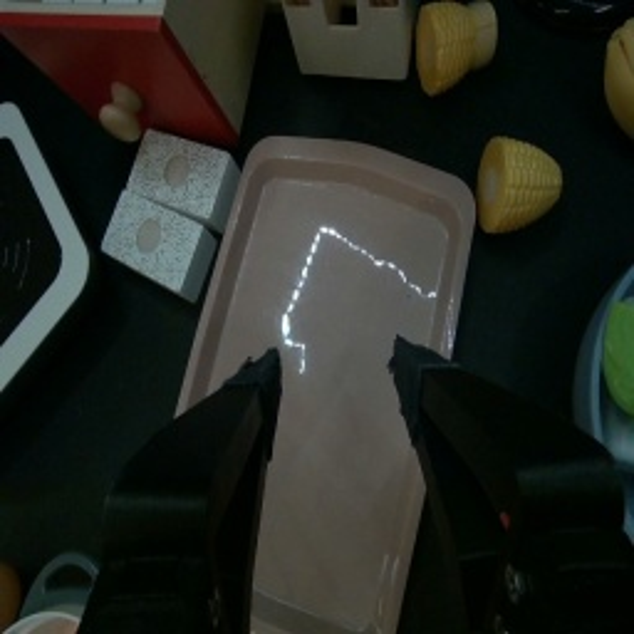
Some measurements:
i need the depth for the pink tray at (347, 372)
Report lengths in centimetres. Reply in plain English.

The camera is 25.2 cm from the pink tray at (347, 372).

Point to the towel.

I can't tell, because I don't see any towel.

